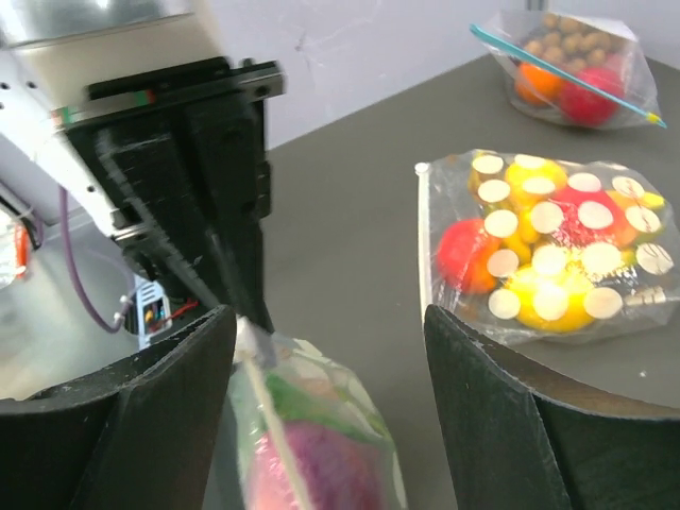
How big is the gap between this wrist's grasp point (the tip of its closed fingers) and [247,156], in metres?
0.07

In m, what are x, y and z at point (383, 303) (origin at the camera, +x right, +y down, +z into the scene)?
(0.050, 0.052, 0.486)

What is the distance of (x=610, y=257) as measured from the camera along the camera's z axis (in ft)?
1.19

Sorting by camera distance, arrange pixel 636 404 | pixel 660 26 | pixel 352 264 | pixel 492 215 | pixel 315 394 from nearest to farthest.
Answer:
pixel 636 404
pixel 315 394
pixel 492 215
pixel 352 264
pixel 660 26

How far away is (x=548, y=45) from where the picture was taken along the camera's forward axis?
57.8 centimetres

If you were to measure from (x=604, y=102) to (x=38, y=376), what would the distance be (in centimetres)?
81.2

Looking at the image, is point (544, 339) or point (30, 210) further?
point (30, 210)

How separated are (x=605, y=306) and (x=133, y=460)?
39.5 cm

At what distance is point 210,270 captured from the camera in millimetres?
172

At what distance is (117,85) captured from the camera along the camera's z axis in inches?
5.30

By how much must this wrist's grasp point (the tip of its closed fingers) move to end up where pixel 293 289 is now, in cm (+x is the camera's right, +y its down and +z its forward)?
(-5.5, 1.9, 38.1)

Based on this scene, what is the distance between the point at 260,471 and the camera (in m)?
0.17

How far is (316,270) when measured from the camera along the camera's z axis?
21.30 inches

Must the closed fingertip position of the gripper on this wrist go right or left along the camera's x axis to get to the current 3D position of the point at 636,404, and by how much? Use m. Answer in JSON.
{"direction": "right", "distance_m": 0.054}

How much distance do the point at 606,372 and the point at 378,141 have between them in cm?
46.0

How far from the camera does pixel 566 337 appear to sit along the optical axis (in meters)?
0.39

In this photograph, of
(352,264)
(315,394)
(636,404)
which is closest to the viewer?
(636,404)

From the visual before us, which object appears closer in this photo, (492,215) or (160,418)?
(160,418)

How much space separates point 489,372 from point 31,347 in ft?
2.20

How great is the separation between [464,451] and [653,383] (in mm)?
370

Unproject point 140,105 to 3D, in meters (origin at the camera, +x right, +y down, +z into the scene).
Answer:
(-0.065, -0.050, 0.136)

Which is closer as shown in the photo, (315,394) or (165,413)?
(165,413)

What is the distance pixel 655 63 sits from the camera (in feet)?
2.13

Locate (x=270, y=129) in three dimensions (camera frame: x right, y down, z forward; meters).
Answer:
(-0.134, -0.249, 0.799)

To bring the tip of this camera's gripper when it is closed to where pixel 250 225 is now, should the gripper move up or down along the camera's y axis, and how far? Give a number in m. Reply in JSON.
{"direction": "up", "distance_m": 0.034}

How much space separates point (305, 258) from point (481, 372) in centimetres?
47.3

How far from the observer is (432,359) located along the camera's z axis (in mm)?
138
